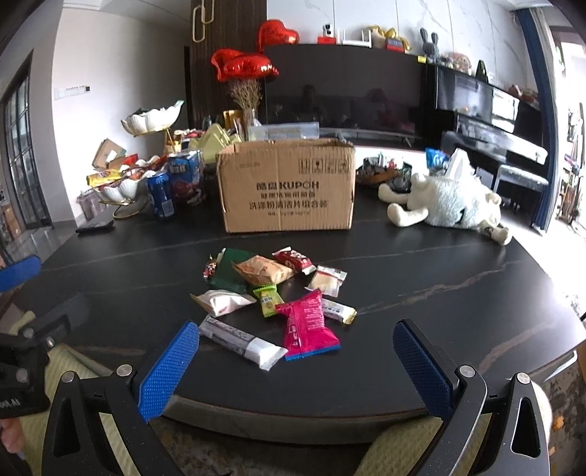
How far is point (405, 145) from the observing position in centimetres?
151.9

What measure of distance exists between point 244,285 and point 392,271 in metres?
0.216

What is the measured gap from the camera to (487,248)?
14.65 inches

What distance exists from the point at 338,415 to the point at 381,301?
159 mm

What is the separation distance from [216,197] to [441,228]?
537 millimetres

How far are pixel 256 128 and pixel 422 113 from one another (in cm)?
158.2

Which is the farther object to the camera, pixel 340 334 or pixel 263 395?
pixel 340 334

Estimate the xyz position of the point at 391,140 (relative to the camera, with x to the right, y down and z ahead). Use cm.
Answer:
(76.4, -77.5, 163.5)

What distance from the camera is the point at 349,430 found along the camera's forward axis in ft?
0.560

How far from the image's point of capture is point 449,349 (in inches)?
8.11

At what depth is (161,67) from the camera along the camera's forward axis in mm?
2359

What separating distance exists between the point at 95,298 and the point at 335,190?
453 mm

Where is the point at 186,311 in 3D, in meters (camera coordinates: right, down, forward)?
(-0.139, 0.095, 0.276)

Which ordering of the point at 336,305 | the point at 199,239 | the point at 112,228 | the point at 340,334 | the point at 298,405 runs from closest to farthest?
the point at 298,405 < the point at 340,334 < the point at 336,305 < the point at 199,239 < the point at 112,228

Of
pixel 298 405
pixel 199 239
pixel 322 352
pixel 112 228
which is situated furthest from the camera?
pixel 112 228

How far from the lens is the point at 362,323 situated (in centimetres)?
25.6

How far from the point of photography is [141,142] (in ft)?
7.902

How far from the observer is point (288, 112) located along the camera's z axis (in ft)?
5.292

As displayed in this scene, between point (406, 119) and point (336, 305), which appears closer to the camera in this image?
point (336, 305)

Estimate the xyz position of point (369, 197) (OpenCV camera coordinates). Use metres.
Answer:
(0.194, -0.105, 0.579)

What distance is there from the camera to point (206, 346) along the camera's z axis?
232mm

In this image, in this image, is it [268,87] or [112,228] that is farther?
[268,87]

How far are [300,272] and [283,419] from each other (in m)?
0.207
